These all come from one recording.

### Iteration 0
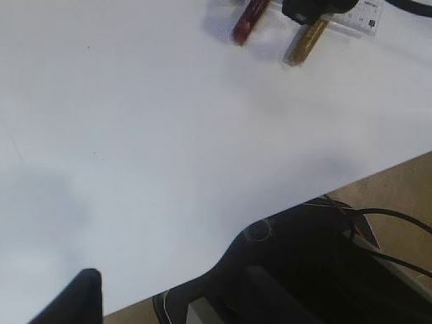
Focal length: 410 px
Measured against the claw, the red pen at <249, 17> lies right.

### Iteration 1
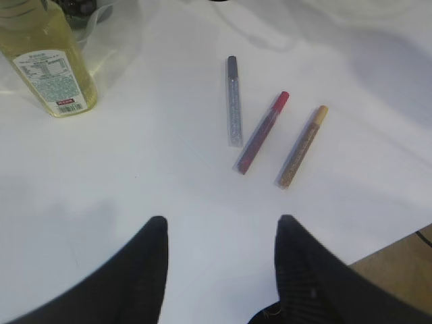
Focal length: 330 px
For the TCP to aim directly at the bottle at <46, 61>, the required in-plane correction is 16 cm to the left and 4 cm up.
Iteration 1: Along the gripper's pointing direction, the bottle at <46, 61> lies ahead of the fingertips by 22 cm.
